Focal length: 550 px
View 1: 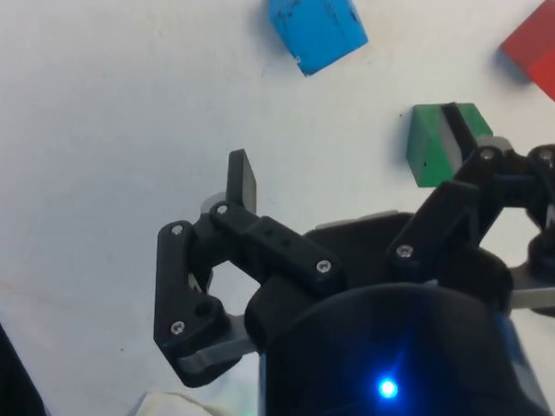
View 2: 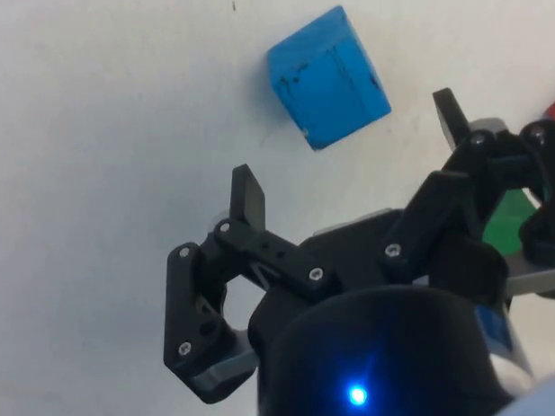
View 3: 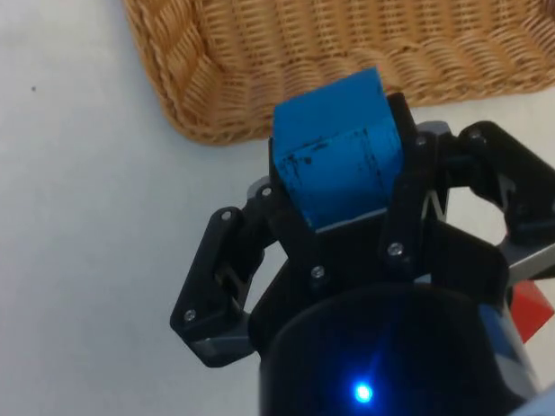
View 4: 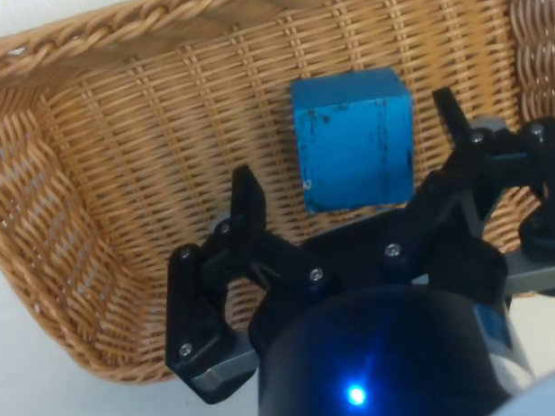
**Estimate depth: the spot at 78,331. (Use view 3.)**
Approx. 52.1 cm.

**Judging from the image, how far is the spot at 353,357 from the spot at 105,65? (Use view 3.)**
Approx. 35.8 cm.

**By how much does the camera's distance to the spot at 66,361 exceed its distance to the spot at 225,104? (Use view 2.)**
Approx. 13.7 cm.

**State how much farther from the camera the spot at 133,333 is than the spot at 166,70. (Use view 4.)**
Approx. 4.4 cm.

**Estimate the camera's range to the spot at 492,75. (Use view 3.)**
Approx. 36.5 cm.

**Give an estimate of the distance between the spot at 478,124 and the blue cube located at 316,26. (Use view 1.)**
Approx. 15.7 cm.

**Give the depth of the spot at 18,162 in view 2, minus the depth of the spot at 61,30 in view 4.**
16.0 cm.

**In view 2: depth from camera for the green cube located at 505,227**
Approx. 34.5 cm.

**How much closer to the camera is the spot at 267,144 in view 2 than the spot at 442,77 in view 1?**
7.5 cm.

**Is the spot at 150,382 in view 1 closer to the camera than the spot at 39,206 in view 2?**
No.

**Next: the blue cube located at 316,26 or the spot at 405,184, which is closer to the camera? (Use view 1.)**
The blue cube located at 316,26.

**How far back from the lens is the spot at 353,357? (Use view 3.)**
Approx. 11.2 cm.

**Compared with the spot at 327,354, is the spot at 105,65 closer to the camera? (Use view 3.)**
No.

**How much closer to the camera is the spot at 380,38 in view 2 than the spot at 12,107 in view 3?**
9.7 cm.

